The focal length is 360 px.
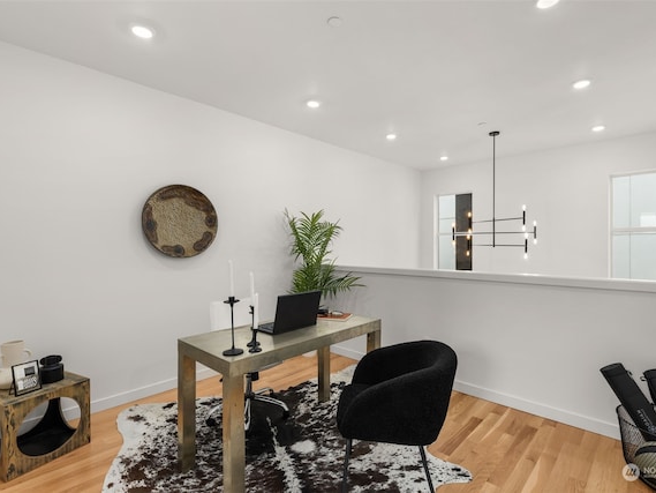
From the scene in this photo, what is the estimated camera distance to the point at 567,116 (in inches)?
143

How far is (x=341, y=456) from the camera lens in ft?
6.94

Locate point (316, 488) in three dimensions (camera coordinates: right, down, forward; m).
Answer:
(-0.06, 1.22, 1.85)

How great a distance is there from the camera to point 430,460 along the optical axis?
210 cm

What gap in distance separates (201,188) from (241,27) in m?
1.54

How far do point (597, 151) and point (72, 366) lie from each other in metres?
5.96

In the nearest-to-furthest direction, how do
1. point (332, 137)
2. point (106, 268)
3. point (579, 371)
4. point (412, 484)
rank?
point (412, 484) < point (579, 371) < point (106, 268) < point (332, 137)

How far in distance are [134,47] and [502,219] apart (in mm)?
4559

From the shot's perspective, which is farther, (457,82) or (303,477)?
(457,82)

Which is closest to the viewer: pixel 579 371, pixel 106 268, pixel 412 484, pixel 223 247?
pixel 412 484

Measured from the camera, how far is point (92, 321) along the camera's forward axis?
280 centimetres

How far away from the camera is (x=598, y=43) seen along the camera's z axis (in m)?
2.31

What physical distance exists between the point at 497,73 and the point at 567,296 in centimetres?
172

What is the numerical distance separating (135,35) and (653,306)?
11.8 feet

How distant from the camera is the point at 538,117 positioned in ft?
12.1

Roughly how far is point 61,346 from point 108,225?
921 millimetres

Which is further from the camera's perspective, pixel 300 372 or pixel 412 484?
pixel 300 372

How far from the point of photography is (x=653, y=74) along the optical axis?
8.98ft

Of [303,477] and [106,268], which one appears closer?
[303,477]

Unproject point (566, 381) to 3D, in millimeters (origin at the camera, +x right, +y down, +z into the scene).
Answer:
(1655, 934, 2477)

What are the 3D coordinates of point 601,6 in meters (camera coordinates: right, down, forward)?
(1.51, -1.32, 1.96)

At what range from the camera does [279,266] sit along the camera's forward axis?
4026 millimetres

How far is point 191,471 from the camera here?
6.62ft
